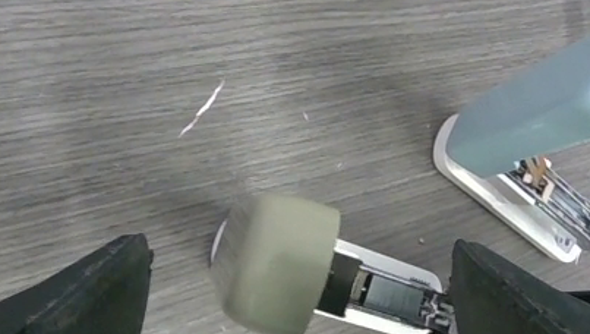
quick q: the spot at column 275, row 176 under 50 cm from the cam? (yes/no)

Yes

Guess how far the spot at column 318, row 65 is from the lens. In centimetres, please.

~24.8 cm

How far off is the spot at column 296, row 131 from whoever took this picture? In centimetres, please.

~24.4 cm

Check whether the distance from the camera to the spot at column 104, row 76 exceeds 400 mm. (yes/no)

No

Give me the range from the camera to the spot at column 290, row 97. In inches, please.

~9.5 in

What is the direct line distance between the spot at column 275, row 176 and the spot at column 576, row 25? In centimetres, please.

~18.7 cm

